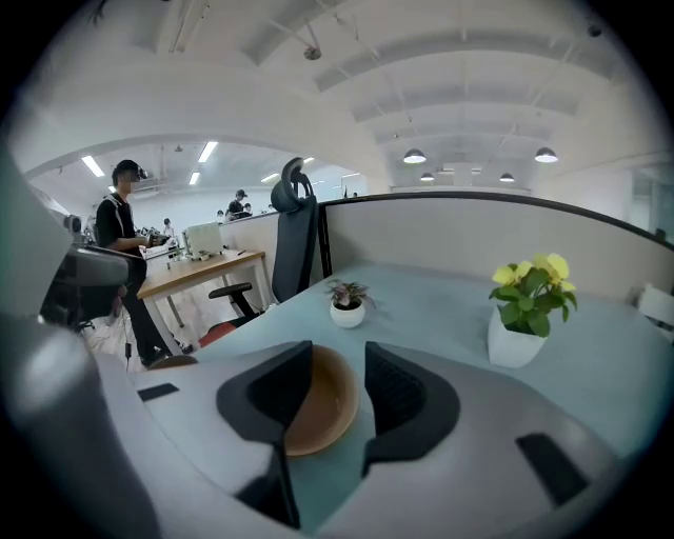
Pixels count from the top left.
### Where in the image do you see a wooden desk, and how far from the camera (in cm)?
201,268, 77.4 centimeters

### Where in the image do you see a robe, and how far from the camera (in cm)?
robe not found

